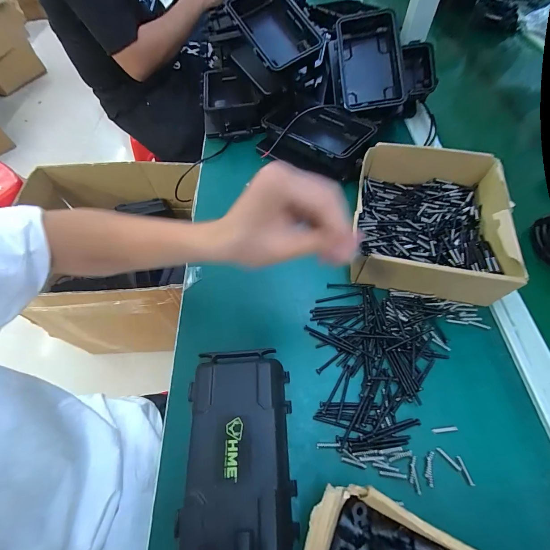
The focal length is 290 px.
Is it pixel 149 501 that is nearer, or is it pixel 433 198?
pixel 149 501

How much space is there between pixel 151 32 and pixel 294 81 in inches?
19.78

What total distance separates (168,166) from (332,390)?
2.608ft

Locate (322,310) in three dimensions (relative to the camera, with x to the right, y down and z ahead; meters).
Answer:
(0.061, 0.046, 0.368)

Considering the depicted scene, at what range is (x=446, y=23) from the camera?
0.92 metres

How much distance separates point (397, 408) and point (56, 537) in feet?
1.20

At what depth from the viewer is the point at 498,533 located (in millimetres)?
248

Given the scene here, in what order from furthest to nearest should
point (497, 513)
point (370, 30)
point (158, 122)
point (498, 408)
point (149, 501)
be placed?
1. point (158, 122)
2. point (370, 30)
3. point (149, 501)
4. point (498, 408)
5. point (497, 513)

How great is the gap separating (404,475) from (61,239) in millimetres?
427

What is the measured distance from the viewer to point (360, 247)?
1.175 feet

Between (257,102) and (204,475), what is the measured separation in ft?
1.78

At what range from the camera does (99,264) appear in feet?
1.02

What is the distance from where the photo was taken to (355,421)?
298mm

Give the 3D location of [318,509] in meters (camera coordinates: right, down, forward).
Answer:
(0.034, 0.186, 0.228)

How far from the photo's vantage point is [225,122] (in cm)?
52.4

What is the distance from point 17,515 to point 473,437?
1.452 feet

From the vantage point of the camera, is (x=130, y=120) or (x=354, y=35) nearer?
(x=354, y=35)

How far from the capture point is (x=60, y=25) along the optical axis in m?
0.79

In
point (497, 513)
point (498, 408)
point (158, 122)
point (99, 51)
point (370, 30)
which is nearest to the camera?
point (497, 513)

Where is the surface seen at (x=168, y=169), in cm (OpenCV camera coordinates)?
(-31.9, -31.6, 86.2)

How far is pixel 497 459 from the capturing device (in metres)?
0.28

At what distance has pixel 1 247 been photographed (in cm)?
26.1

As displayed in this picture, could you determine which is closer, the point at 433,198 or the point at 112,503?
the point at 112,503
